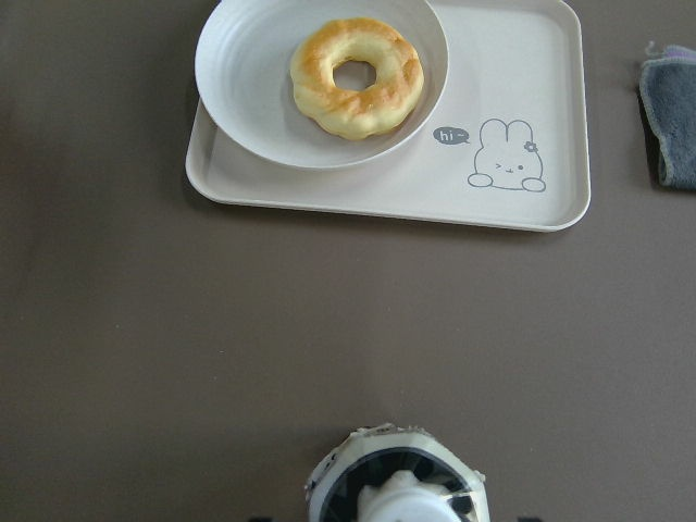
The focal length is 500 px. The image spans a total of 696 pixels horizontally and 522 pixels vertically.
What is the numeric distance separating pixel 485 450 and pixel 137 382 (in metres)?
0.24

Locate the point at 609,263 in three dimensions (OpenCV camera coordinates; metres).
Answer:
(0.192, 0.003, 0.371)

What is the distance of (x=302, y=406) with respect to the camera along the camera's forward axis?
1.118ft

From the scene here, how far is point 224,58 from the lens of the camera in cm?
41.5

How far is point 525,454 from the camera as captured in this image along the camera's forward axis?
331 mm

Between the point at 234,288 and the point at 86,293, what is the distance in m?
0.11

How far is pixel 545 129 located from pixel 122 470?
39.7cm

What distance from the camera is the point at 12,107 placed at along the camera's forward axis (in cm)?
41.5

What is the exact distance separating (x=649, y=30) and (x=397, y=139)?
0.26 meters

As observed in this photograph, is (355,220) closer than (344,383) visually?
No

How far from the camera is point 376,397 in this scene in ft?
1.12

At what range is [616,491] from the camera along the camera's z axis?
323 mm

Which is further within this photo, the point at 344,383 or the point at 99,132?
the point at 99,132

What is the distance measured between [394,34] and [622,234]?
233mm

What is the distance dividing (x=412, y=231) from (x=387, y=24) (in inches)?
7.31

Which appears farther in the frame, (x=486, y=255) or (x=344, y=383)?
(x=486, y=255)

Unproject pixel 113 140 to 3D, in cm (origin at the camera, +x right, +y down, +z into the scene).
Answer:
(-19.0, -9.5, 40.4)

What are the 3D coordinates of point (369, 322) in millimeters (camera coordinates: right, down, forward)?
(14, 45, 358)

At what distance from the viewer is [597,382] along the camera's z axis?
1.131 ft

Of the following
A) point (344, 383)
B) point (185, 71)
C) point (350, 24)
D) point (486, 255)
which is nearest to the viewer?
point (344, 383)

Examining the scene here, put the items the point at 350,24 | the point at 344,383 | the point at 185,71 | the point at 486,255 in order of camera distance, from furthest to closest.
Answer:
the point at 185,71, the point at 350,24, the point at 486,255, the point at 344,383

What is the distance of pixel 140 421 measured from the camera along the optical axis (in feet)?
1.11

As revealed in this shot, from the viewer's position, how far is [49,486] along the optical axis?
32.5 cm
